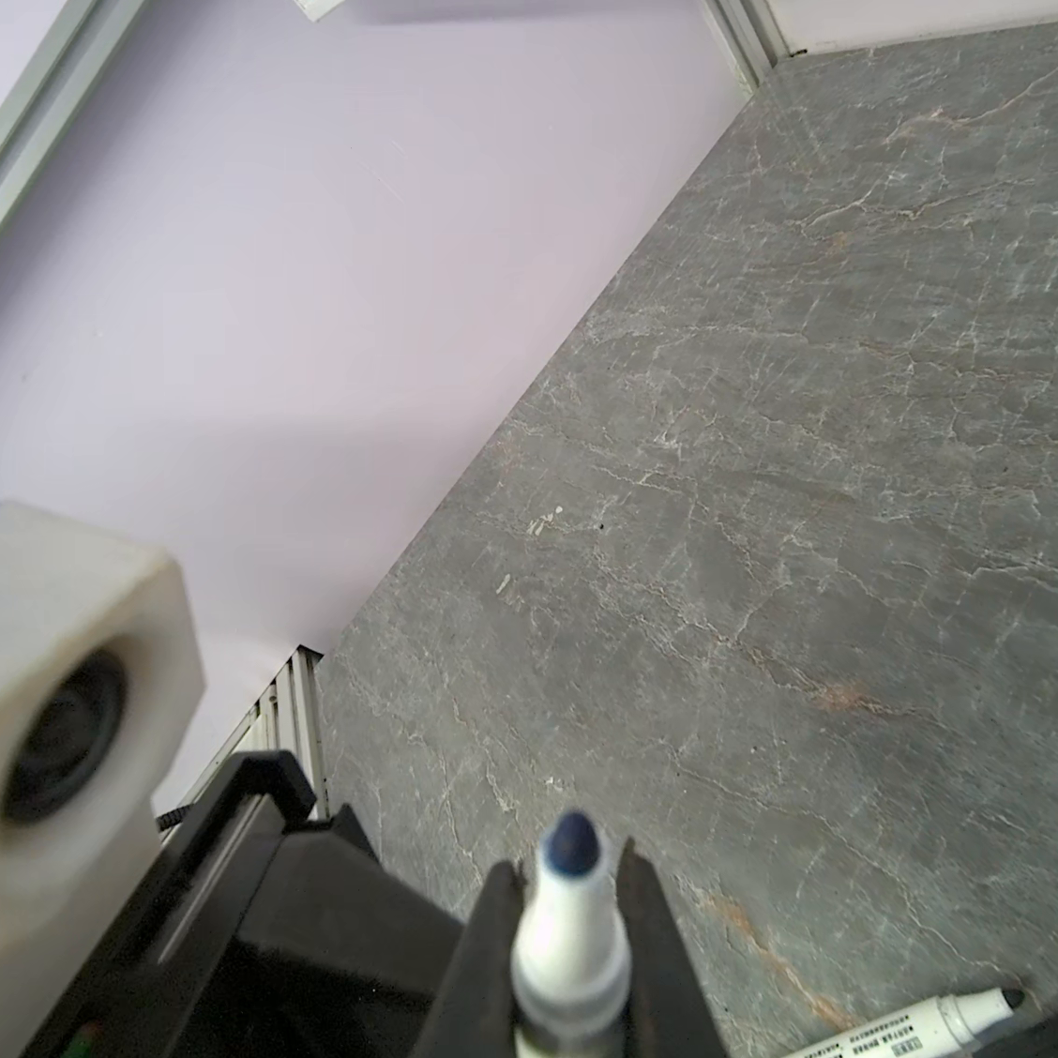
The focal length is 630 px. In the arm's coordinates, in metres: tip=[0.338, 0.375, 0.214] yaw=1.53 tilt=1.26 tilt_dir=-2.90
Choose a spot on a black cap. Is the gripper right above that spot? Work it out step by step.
Black cap: pixel (1045, 1055)
Going straight down, the gripper lands at: (558, 896)
Gap right in the picture ≈ 0.024 m
Gap up in the picture ≈ -0.016 m
Picture right, in the arm's axes = (cos(yaw), sin(yaw)) = (cos(1.53), sin(1.53)) = (0.041, 0.999)
Picture up, in the arm's axes = (-sin(yaw), cos(yaw)) = (-0.999, 0.041)
Move = gap right * picture right + gap up * picture up = 0.024 * (0.041, 0.999) + (-0.016) * (-0.999, 0.041) = (0.017, 0.023) m
Goal = tip + move = (0.338, 0.375) + (0.017, 0.023) = (0.355, 0.398) m
Length of the move = sqrt(0.017^2 + 0.023^2) = 0.029 m
Lined up (within 0.02 m)? 0.029 >= 0.02, so no
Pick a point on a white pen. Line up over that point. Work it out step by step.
White pen: pixel (926, 1032)
Going straight down, the gripper lands at: (558, 896)
Gap right in the picture ≈ -0.008 m (measured in the arm's xy plane; from this camera angle, the point appears right of the landing spot)
Gap up in the picture ≈ -0.009 m
Picture right, in the arm's axes = (cos(yaw), sin(yaw)) = (cos(1.53), sin(1.53)) = (0.041, 0.999)
Picture up, in the arm's axes = (-sin(yaw), cos(yaw)) = (-0.999, 0.041)
Move = gap right * picture right + gap up * picture up = -0.008 * (0.041, 0.999) + (-0.009) * (-0.999, 0.041) = (0.009, -0.008) m
Goal = tip + move = (0.338, 0.375) + (0.009, -0.008) = (0.347, 0.367) m
Length of the move = sqrt(0.009^2 + (-0.008)^2) = 0.012 m
Lined up before the move (within 0.02 m)? 0.012 < 0.02, so yes
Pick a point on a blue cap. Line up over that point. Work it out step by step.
Blue cap: pixel (569, 852)
Going straight down, the gripper lands at: (558, 896)
Gap right in the picture ≈ 0.027 m
Gap up in the picture ≈ -0.004 m
Picture right, in the arm's axes = (cos(yaw), sin(yaw)) = (cos(1.53), sin(1.53)) = (0.041, 0.999)
Picture up, in the arm's axes = (-sin(yaw), cos(yaw)) = (-0.999, 0.041)
Move = gap right * picture right + gap up * picture up = 0.027 * (0.041, 0.999) + (-0.004) * (-0.999, 0.041) = (0.005, 0.027) m
Goal = tip + move = (0.338, 0.375) + (0.005, 0.027) = (0.343, 0.402) m
Length of the move = sqrt(0.005^2 + 0.027^2) = 0.027 m
Lined up before the move (within 0.02 m)? 0.027 >= 0.02, so no
